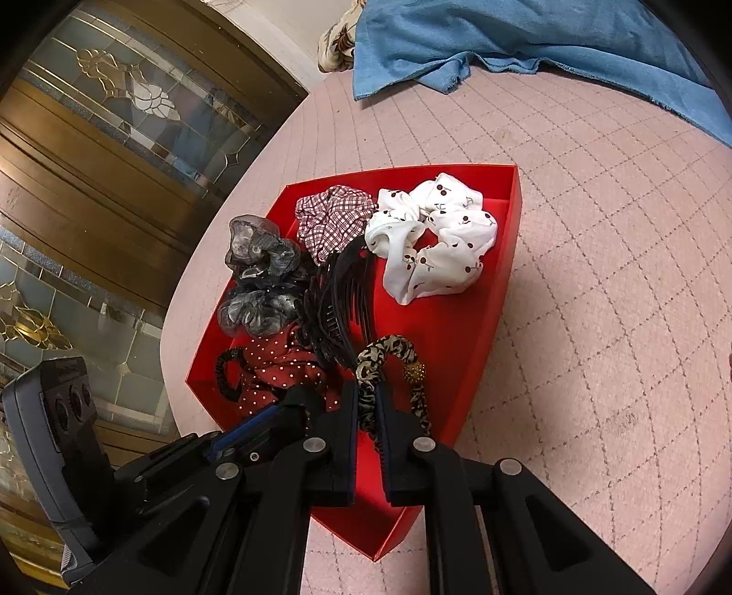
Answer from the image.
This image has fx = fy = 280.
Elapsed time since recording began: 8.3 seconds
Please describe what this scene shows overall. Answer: A red tray holding several fabric scrunchies and a dark hair accessory sits on a pale pink quilted surface. A black gripper reaches in from the bottom of the view. A blue cloth lies at the top right, and decorative panels in brown frames are on the left.
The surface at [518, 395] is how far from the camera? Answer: I'd estimate 5.1 inches.
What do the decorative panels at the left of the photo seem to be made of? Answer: Patterned glass
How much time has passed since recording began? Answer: 8.3 seconds have passed since recording began.
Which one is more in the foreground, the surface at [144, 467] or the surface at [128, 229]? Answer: Should be the surface at [144, 467].
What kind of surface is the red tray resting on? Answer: A pale pink quilted fabric surface
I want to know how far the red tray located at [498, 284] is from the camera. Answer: It's 5.0 inches away.
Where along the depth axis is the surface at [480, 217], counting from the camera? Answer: Approximately 5.9 inches.
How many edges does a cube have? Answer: A cube has 12 edges.
